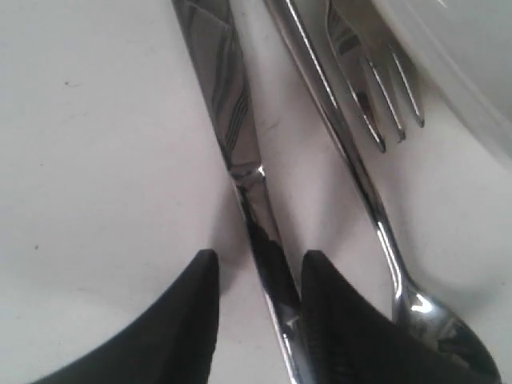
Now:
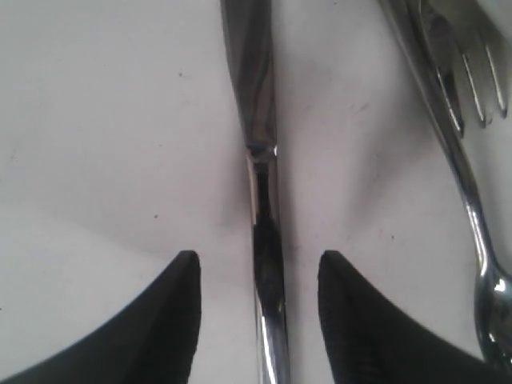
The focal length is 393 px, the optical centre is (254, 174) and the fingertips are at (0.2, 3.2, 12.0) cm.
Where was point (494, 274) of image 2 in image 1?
[408, 291]
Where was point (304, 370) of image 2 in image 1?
out of view
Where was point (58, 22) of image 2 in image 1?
out of view
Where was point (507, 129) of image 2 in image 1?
[424, 142]
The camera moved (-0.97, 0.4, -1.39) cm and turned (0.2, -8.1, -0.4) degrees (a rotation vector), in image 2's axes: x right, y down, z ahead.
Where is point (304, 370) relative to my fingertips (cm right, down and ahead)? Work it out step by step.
Match in image 1: out of view, so can't triangulate
Depth by eye ≈ 13.8 cm
Right of the camera = (x − centre x) × depth / focal length = (304 − 254) × 13.8 / 393 = 1.8 cm
Down from the camera = (y − centre y) × depth / focal length = (370 − 174) × 13.8 / 393 = 6.9 cm
Offset = (right, down, depth) − fingertips = (1.8, 6.9, 13.8) − (0.2, 3.2, 12.0) = (1.6, 3.7, 1.8) cm
Is that point where the fingertips would close? no
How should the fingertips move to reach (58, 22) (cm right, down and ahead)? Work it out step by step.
Match in image 1: out of view, so can't triangulate
Depth by eye ≈ 13.8 cm
Right of the camera = (x − centre x) × depth / focal length = (58 − 254) × 13.8 / 393 = -6.9 cm
Down from the camera = (y − centre y) × depth / focal length = (22 − 174) × 13.8 / 393 = -5.3 cm
Offset = (right, down, depth) − fingertips = (-6.9, -5.3, 13.8) − (0.2, 3.2, 12.0) = (-7.1, -8.5, 1.8) cm
Is that point where the fingertips would close? no
